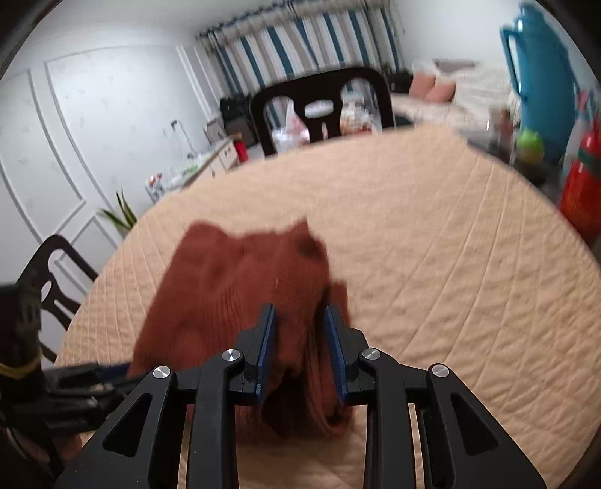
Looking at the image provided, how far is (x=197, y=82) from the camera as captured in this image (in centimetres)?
251.4

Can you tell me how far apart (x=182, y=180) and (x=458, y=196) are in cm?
207.7

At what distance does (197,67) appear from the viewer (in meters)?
2.518

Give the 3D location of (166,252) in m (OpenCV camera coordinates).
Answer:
(-0.224, 0.000, 0.347)

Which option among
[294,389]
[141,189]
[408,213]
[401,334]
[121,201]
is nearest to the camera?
[294,389]

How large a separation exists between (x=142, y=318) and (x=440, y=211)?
0.390 meters

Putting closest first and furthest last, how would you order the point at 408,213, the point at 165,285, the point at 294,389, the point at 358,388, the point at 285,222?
1. the point at 358,388
2. the point at 294,389
3. the point at 165,285
4. the point at 408,213
5. the point at 285,222

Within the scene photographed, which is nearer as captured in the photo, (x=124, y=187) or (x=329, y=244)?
(x=329, y=244)

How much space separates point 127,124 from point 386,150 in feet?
7.235

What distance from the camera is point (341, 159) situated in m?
0.389

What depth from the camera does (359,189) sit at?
30.0 cm

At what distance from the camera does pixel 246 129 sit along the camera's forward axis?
10.716 feet

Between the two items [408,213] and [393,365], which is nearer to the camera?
[393,365]

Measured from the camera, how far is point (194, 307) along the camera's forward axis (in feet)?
0.565

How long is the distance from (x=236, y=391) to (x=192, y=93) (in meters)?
3.612

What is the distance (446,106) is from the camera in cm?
162.4

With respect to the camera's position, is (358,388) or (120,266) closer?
(358,388)

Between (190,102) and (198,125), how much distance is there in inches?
14.36

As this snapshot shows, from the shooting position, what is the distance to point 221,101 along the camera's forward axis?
3.082 meters

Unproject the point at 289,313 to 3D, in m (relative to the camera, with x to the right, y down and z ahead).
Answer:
(-0.005, 0.036, 0.132)

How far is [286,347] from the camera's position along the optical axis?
0.384 ft

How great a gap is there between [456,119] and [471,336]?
1.977 metres

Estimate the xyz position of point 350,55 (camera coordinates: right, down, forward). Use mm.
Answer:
(847, -3224, 2705)
